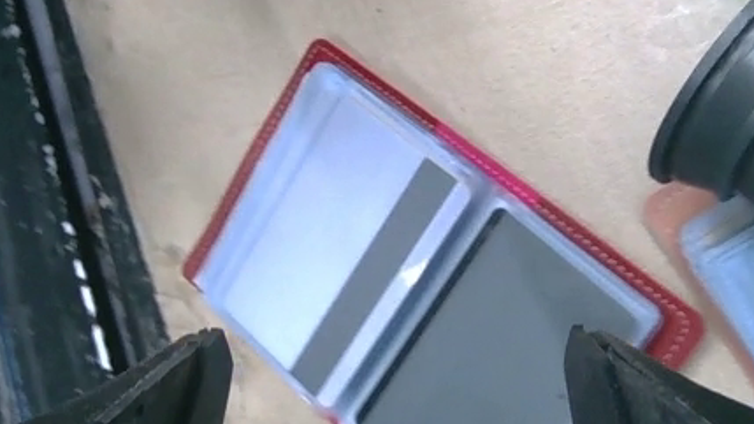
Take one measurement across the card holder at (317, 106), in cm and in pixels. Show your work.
True size ≈ 9.8 cm
Edges: (336, 423), (518, 179)
Size in pixels = √((518 - 336)² + (423 - 179)²) = 304 px
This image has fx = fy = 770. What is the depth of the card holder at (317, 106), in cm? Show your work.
Distance = focal length · true size / size in pixels = 770 · 9.8 / 304 = 24.8 cm
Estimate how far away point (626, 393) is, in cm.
11.1
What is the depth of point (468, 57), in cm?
24.5
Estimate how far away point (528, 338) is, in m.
0.215
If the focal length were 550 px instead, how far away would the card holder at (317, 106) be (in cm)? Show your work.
Distance = focal length · true size / size in pixels = 550 · 9.8 / 304 = 17.7 cm
